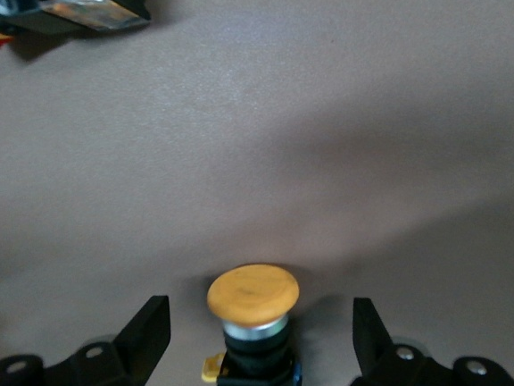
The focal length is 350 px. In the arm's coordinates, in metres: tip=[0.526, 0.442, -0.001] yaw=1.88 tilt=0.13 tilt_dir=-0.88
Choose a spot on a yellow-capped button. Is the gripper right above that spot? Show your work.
Yellow-capped button: at (254, 299)
Where the gripper would land: (265, 309)
Error right in the image: about 0.000 m
Error up in the image: about 0.016 m
Image right, in the arm's axes = (cos(yaw), sin(yaw)) = (cos(1.88), sin(1.88)) = (-0.304, 0.953)
Image up, in the arm's axes = (-sin(yaw), cos(yaw)) = (-0.953, -0.304)
Move = error right * image right + error up * image up = 0.000 * (-0.304, 0.953) + 0.016 * (-0.953, -0.304) = (-0.015, -0.005) m
Goal = tip + move = (0.526, 0.442) + (-0.015, -0.005) = (0.511, 0.437) m
Distance to move = sqrt((-0.015)^2 + (-0.005)^2) = 0.016 m
Lined up (within 0.02 m)? 0.016 < 0.02, so yes
